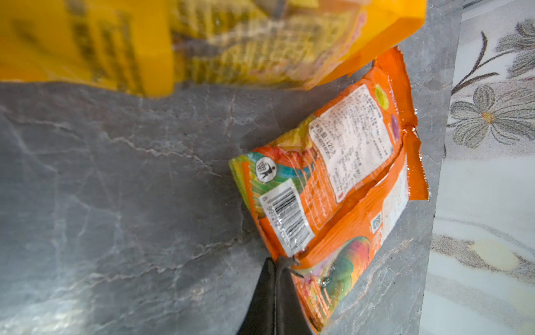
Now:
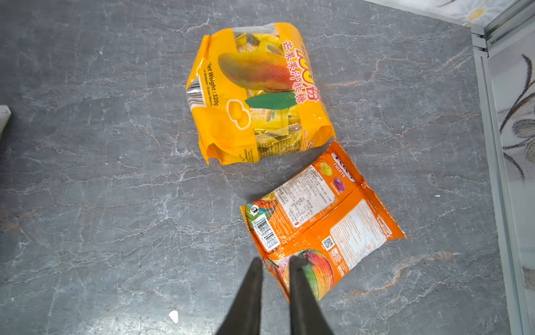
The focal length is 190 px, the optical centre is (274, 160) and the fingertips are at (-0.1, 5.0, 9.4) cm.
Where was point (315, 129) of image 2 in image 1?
[386, 20]
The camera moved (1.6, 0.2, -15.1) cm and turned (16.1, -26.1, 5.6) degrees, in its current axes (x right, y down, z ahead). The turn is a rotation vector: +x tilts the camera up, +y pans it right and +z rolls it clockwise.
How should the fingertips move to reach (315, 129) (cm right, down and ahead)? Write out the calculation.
In image 1: (386, 20)
Lens distortion: small
With the camera's turn undone = (386, 20) rotated by (-16.1, 26.1, -5.6) degrees = (493, 33)
Parallax in x = 493 − 315 = 178 px
Pixels from centre = 493 − 274 = 219 px
Depth = (focal length × move right − pixels from centre × move ahead) ÷ parallax = (190 × 1.6 − 219 × (-15.1)) ÷ 178 = (304 − (-3306.9)) ÷ 178 = 3610.9 ÷ 178 = 20.3 cm
Right of the camera = (x − centre x) × depth ÷ focal length = (315 − 274) × 20.3 ÷ 190 = 4.4 cm
Down from the camera = (y − centre y) × depth ÷ focal length = (129 − 160) × 20.3 ÷ 190 = -3.3 cm
From the fingertips = (right, down, depth) − fingertips = (4.4, -3.3, 20.3) − (-0.1, 5.0, 9.4) = (4.5, -8.3, 10.9) cm
Between the fingers? no
